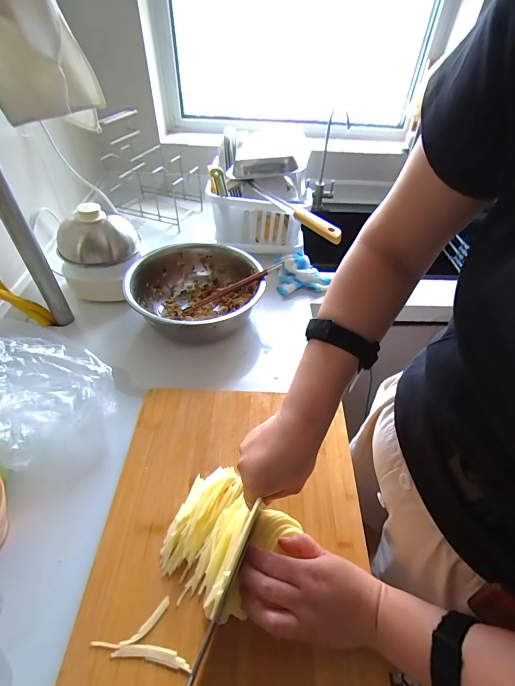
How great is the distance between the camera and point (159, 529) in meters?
0.396

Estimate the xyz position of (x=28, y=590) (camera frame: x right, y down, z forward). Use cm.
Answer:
(-26.4, 28.8, 37.6)

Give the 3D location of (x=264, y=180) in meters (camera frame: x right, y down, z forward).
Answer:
(0.019, -0.383, 0.799)

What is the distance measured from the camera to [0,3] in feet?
1.185

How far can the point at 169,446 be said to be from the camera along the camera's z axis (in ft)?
1.537

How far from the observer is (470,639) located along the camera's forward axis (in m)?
0.252

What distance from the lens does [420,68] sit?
114.8 centimetres

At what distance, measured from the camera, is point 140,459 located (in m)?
0.457

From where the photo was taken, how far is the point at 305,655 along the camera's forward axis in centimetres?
31.7

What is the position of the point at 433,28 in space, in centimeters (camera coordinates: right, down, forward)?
(56.7, -100.7, 109.3)

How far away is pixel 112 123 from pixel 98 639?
41.65 inches

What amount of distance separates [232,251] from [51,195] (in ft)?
1.467

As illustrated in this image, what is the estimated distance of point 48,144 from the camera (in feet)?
2.283

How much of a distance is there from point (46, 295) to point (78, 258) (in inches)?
3.55

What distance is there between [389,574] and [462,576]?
0.145m

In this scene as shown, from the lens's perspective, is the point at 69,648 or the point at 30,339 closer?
the point at 69,648

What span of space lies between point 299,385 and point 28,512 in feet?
1.257

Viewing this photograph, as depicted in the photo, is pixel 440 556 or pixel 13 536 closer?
pixel 440 556

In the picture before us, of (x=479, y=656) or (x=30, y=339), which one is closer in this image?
(x=479, y=656)

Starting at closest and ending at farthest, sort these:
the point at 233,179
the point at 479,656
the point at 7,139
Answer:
the point at 479,656, the point at 7,139, the point at 233,179

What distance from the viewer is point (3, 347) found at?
461 millimetres

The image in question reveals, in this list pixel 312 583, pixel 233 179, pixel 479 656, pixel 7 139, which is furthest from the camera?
pixel 233 179

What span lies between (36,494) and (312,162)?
1096mm
